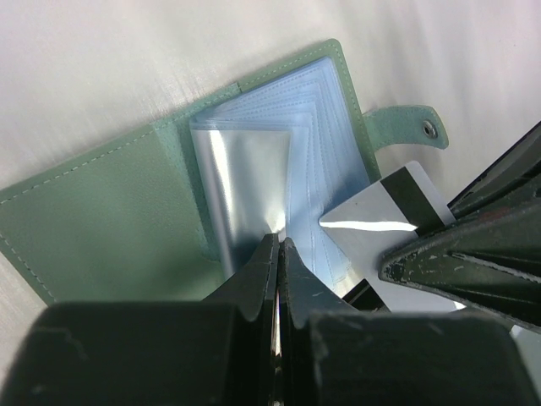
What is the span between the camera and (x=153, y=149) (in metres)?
0.130

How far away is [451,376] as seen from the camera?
2.9cm

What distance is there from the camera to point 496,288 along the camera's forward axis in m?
0.151

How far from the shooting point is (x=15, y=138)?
0.109 meters

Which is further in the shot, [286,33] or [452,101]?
[452,101]

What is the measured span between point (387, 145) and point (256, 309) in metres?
0.138

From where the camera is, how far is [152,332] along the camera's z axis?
3.2 centimetres

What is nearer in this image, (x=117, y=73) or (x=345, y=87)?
(x=117, y=73)

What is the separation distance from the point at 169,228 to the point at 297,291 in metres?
0.070

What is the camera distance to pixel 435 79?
0.204 meters

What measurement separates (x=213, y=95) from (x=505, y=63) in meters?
0.225

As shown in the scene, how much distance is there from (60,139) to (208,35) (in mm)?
70

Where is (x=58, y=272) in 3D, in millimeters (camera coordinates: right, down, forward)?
(-79, 25, 119)

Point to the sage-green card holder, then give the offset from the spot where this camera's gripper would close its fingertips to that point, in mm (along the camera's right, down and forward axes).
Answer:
(101,211), offset (-66, -16, -26)

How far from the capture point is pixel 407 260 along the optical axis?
0.524 ft

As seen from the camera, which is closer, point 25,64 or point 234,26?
point 25,64

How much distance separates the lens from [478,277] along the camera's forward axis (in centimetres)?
15.2

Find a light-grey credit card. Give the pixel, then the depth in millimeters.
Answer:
(380, 224), 161 millimeters

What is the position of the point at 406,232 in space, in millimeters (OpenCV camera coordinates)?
(64, 14, 160)
